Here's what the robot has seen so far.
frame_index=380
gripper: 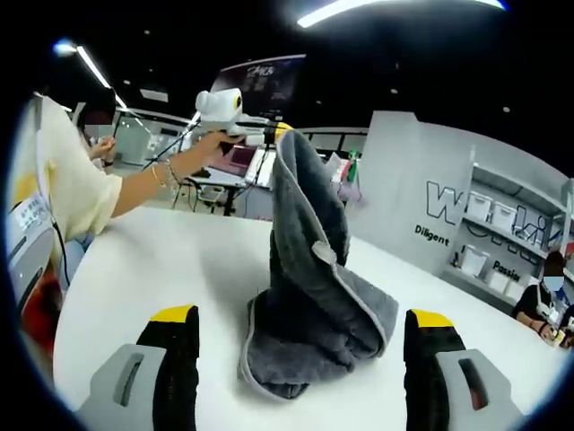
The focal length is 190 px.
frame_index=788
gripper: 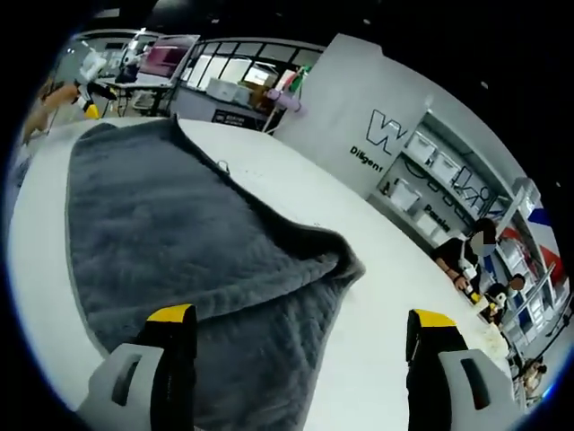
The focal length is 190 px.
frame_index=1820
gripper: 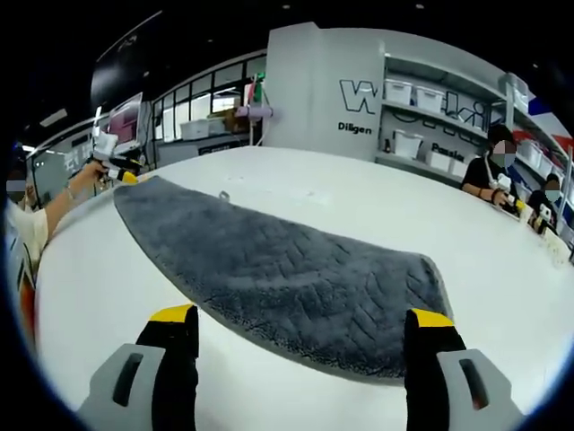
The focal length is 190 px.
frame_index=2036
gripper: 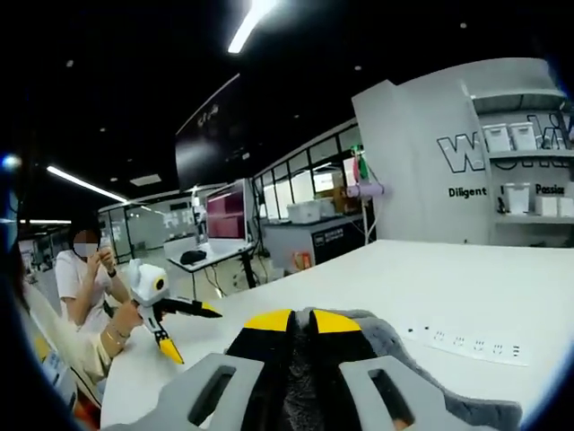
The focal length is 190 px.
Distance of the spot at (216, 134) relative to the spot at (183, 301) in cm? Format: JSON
{"answer_cm": 59.2}
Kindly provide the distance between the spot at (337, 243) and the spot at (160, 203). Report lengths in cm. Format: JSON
{"answer_cm": 550.3}
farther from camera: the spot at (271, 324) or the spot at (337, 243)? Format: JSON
{"answer": "spot at (337, 243)"}
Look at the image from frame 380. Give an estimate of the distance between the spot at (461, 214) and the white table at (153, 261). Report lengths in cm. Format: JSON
{"answer_cm": 216.5}
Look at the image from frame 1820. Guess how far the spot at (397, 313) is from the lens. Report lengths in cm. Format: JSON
{"answer_cm": 13.3}
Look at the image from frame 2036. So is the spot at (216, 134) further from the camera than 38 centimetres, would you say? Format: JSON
{"answer": true}
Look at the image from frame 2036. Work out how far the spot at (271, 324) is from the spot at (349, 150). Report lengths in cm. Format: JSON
{"answer_cm": 402.2}
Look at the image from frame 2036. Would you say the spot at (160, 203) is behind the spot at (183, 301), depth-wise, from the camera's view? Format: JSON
{"answer": true}
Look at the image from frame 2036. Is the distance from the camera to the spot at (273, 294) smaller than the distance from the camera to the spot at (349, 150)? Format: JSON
{"answer": true}
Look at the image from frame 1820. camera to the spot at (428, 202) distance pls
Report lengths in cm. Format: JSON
{"answer_cm": 41.7}
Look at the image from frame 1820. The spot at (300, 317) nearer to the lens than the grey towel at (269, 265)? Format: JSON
{"answer": true}
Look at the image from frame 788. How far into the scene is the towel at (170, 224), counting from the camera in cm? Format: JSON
{"answer_cm": 20.6}
